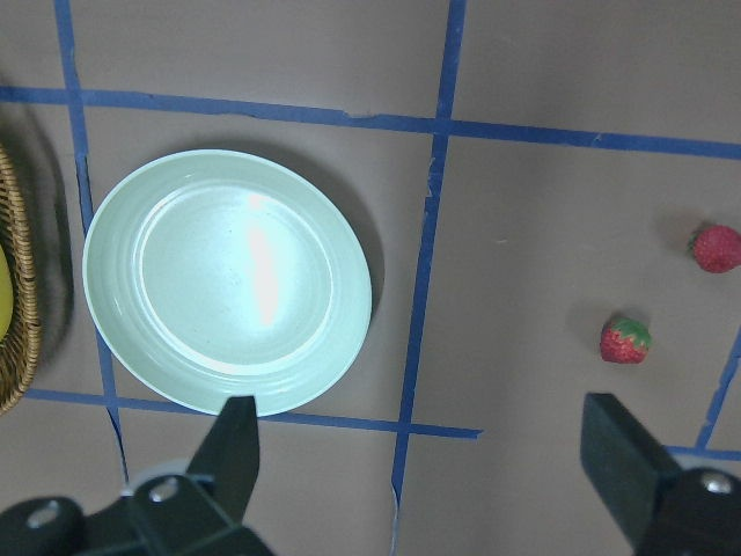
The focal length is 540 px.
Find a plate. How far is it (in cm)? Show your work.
Position in the image: (225, 272)
Endpoints: (83, 283), (369, 283)
Size in the image = 369 − 83 = 286 px
Physical size ≈ 19.5 cm
Depth = focal length × physical size ÷ size in the image = 540 × 19.5 ÷ 286 = 36.8 cm
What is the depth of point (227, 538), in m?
0.079
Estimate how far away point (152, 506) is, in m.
0.094
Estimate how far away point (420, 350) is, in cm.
40.8
